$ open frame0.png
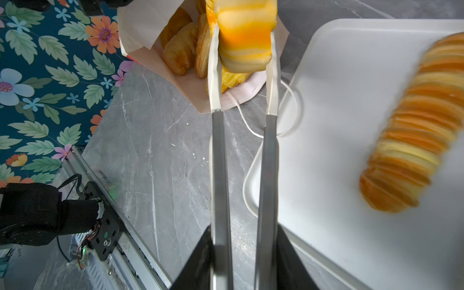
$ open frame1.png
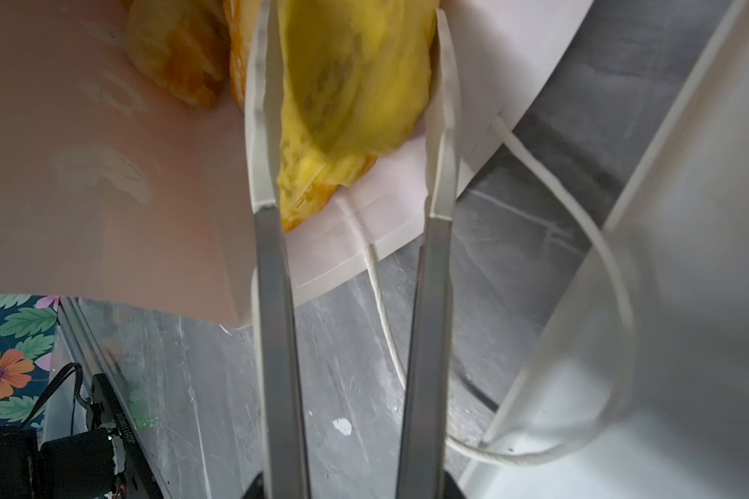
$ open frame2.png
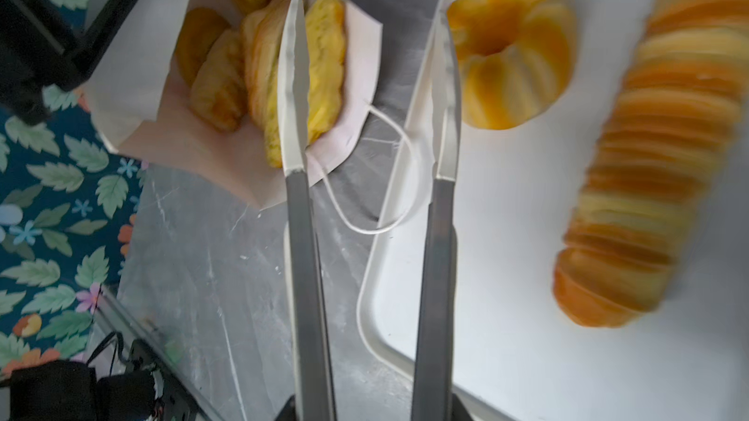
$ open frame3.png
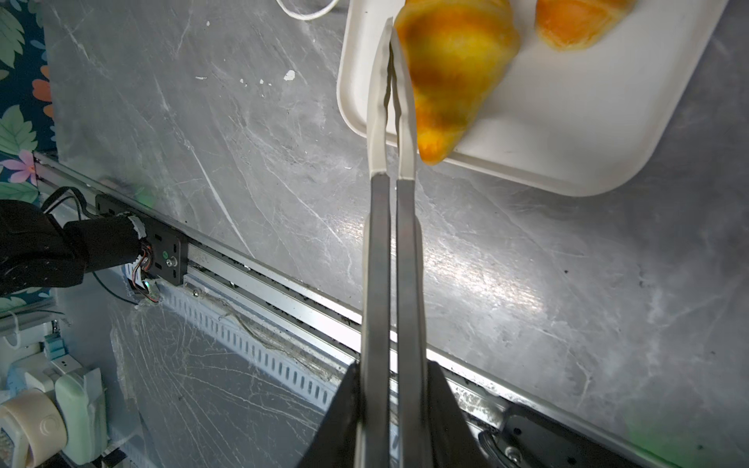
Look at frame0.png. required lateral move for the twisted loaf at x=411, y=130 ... right
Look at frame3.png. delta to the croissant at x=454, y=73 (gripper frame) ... right: 3.8cm, then up: 9.3cm, then forward: 11.2cm
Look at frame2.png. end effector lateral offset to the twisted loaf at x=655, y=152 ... right: 14.0cm
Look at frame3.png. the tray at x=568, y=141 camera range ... 17.7cm
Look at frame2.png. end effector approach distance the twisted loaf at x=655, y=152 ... 9.0cm
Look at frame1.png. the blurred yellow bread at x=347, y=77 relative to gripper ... right: 0.1cm, then up: 8.9cm, then forward: 8.7cm
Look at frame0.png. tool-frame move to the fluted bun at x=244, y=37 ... right: 0.3cm, then up: 9.6cm, then forward: 7.2cm
